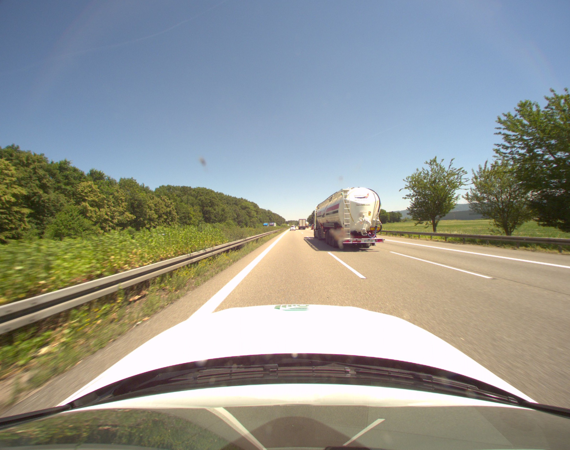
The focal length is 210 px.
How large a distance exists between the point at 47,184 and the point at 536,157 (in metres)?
59.3

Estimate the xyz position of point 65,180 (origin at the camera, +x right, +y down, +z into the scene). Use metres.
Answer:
(-40.77, -7.76, 38.88)

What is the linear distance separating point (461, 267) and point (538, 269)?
2.15 m

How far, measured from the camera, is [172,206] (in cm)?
6873

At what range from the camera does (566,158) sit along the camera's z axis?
1306cm

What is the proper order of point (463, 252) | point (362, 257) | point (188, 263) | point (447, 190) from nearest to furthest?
1. point (188, 263)
2. point (362, 257)
3. point (463, 252)
4. point (447, 190)

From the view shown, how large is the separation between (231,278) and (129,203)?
66.3 metres

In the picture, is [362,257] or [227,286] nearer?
[227,286]

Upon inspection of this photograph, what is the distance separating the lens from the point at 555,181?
1521cm

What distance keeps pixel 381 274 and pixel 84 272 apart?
683 cm

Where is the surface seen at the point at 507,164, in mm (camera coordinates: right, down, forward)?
(21181, -5691, 20708)

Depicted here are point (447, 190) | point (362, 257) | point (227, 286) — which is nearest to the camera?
point (227, 286)

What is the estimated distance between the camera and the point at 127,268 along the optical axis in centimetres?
427

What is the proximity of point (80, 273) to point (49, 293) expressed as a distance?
0.73 m

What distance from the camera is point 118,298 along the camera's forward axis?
3515 mm

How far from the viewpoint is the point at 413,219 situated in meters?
30.2

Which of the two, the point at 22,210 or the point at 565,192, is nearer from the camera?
the point at 565,192

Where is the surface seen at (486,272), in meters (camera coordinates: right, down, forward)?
(6.08, 1.48, 6.57)

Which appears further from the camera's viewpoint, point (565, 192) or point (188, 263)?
point (565, 192)

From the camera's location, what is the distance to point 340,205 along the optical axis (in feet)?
39.7

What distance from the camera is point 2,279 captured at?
2346 millimetres

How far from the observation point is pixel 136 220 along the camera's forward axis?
195ft

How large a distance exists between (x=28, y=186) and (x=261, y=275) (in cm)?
4480
